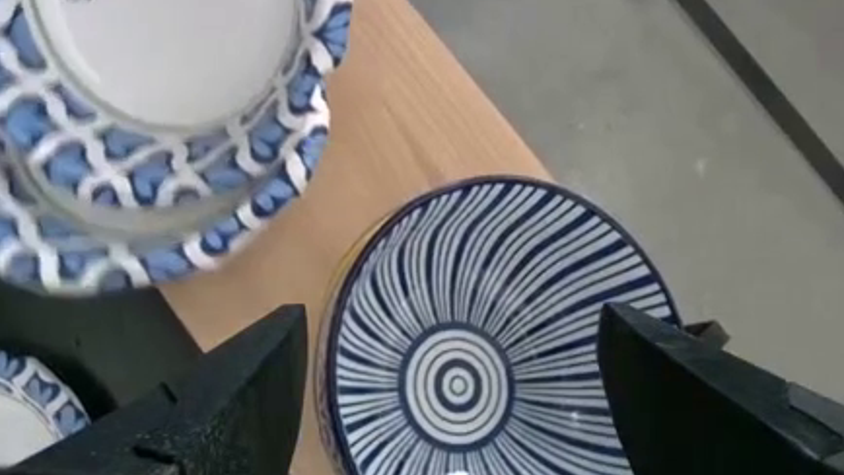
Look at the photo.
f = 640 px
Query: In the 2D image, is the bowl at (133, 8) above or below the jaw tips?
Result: Above.
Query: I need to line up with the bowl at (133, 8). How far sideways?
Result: 15.7 cm left.
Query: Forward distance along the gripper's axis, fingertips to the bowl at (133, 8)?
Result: 25.8 cm.
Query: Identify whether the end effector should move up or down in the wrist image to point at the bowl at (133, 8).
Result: Up.
